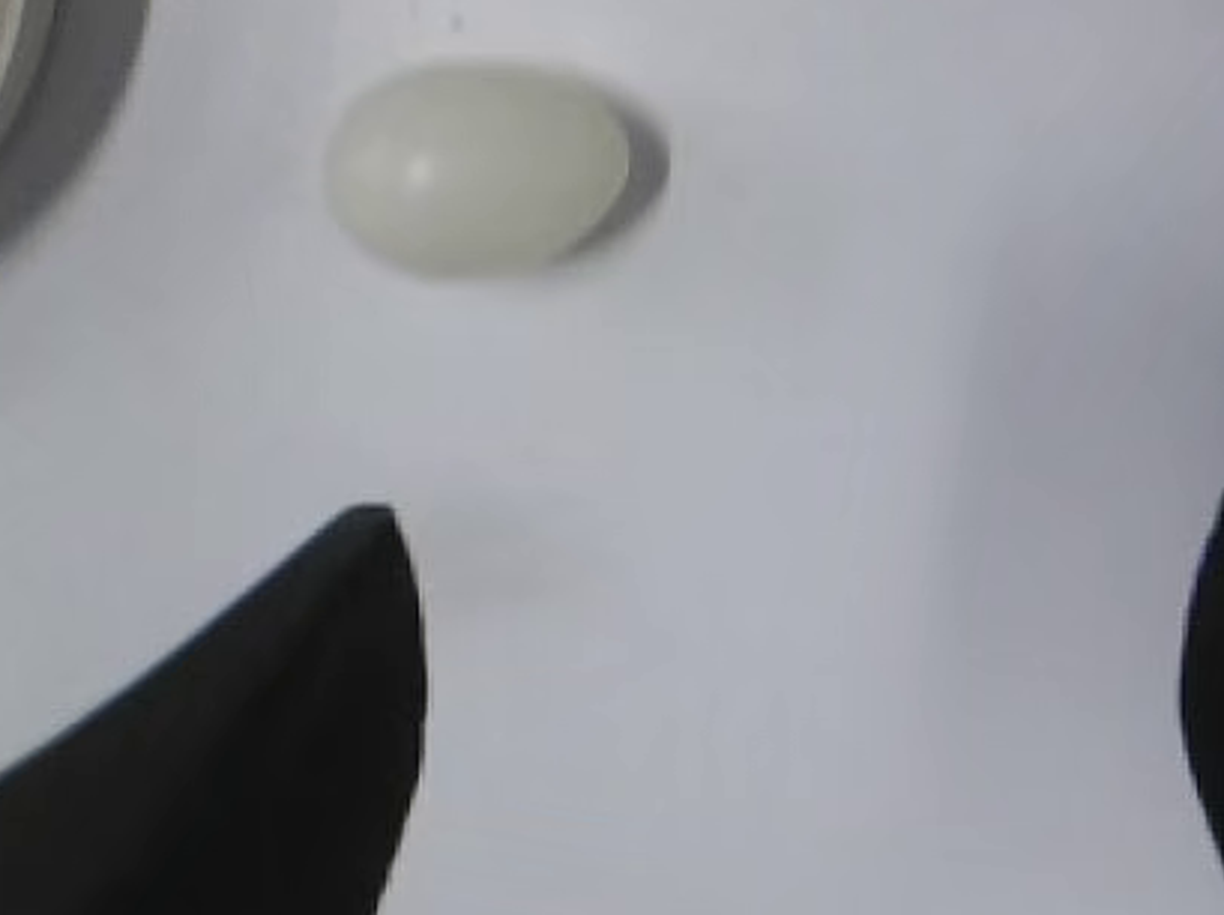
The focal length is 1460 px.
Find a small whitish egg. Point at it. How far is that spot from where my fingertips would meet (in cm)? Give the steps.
Where the fingertips would meet: pixel (809, 621), depth: about 12.1 cm
Small whitish egg: pixel (468, 171), depth: about 27.0 cm
Ahead = object depth - fingertip depth = 27.0 - 12.1 = 14.9 cm
Right of the fingertips: about -6.4 cm
Down from the fingertips: about -5.2 cm
Total distance = sqrt(ahead^2 + right^2 + down^2) = sqrt(14.9^2 + (-6.4)^2 + (-5.2)^2) = 17.0 cm
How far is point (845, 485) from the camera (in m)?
0.321
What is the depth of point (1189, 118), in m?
0.306
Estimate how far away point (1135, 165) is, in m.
0.308
